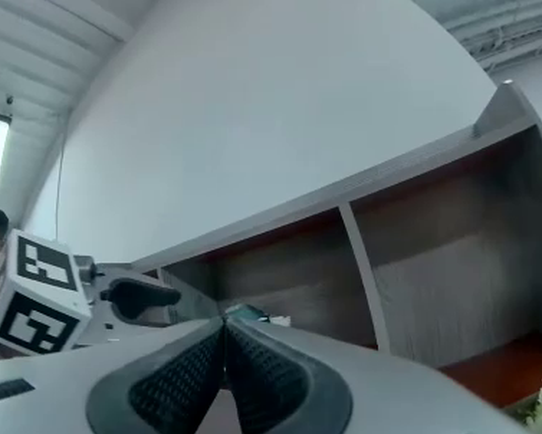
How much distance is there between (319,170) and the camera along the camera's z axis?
38.3 centimetres

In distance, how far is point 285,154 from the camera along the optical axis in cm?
41.6

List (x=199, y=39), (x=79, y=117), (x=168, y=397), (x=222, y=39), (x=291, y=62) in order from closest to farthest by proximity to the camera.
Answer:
(x=168, y=397), (x=291, y=62), (x=222, y=39), (x=199, y=39), (x=79, y=117)

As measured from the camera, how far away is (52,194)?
1205mm

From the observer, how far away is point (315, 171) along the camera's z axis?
386 mm

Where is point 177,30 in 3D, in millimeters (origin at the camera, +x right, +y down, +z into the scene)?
(-358, -790, 684)

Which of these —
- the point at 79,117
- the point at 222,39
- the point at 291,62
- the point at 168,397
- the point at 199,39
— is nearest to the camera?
the point at 168,397

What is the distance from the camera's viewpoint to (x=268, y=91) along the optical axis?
452 millimetres

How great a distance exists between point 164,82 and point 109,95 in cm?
57.0

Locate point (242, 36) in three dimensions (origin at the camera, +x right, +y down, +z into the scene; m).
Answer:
(-0.062, -0.519, 0.514)

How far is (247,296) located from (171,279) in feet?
0.498

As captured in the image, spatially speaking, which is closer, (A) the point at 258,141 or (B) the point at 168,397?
(B) the point at 168,397

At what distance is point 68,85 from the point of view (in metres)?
1.142

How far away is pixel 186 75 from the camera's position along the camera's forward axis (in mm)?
596

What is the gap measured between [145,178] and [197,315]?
46.4 cm

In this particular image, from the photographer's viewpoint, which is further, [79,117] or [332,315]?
[79,117]

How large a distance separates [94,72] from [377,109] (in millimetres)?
1985

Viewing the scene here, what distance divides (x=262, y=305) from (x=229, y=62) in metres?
0.617

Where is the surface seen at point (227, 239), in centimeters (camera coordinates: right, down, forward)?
(-5.8, 3.1, 29.2)

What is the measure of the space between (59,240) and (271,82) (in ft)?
4.952

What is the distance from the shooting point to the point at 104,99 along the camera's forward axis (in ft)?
3.014

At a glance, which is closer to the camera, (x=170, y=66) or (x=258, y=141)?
(x=258, y=141)

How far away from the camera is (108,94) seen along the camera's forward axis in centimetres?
90.3
